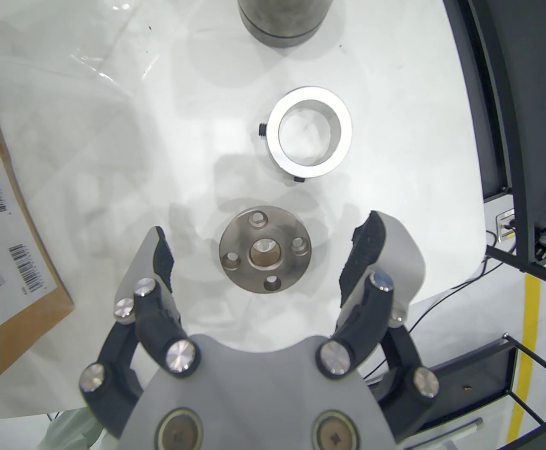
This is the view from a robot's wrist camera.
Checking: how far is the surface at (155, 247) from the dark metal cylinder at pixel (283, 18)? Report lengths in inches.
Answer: 4.9in.
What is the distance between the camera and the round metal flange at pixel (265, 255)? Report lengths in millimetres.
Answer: 124mm.
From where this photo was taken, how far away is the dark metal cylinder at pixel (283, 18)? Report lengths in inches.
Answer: 3.6in.
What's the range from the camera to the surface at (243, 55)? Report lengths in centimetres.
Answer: 11.5cm.
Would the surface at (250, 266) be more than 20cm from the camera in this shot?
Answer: No.
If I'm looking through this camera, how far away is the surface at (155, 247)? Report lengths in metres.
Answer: 0.096m.
